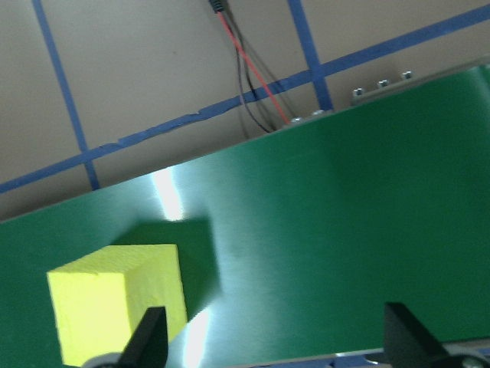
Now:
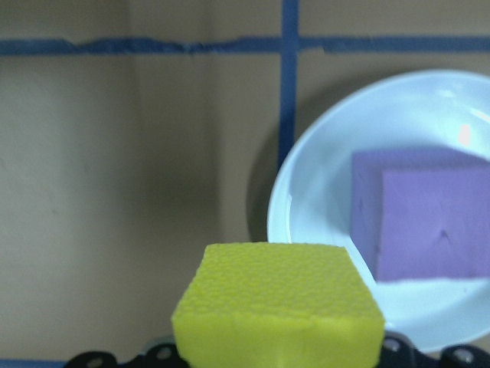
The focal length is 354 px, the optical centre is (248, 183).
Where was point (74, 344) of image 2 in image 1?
out of view
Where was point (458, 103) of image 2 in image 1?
out of view
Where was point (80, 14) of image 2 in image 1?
out of view
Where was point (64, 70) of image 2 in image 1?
out of view
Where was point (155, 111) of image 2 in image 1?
out of view
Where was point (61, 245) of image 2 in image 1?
out of view
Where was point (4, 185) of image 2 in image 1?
out of view
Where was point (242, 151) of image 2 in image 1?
out of view
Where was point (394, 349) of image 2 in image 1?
on the gripper
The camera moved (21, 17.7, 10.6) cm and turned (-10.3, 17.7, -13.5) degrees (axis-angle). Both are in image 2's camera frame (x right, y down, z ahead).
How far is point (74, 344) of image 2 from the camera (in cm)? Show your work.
Same point in image 1: out of view, so can't triangulate
Depth ≈ 28.1 cm
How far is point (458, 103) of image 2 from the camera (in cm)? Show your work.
Same point in image 1: out of view, so can't triangulate
Depth ≈ 21.7 cm
